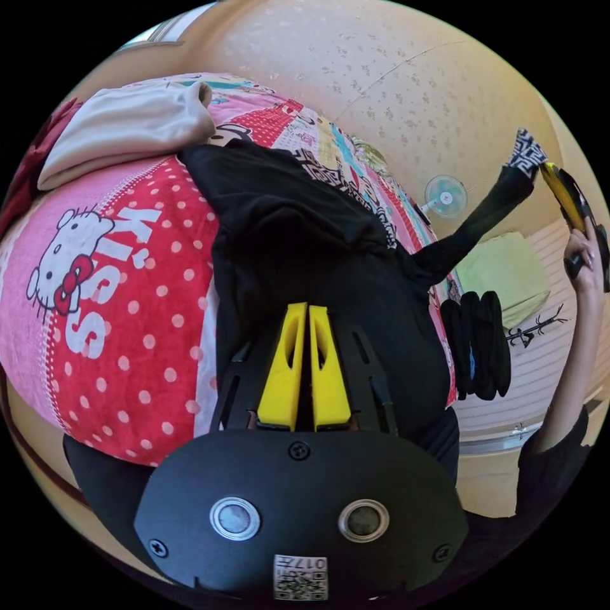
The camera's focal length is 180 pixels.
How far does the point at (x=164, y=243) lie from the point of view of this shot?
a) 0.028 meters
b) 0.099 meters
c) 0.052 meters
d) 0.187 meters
b) 0.099 meters

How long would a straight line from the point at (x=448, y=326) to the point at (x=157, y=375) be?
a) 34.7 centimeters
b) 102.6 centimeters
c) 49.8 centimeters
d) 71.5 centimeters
d) 71.5 centimeters

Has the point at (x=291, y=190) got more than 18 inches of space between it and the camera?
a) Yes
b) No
b) No

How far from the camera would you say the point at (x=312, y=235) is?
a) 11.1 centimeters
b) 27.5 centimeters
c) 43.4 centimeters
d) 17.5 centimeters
d) 17.5 centimeters

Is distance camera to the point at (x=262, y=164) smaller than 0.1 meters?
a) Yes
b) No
b) No

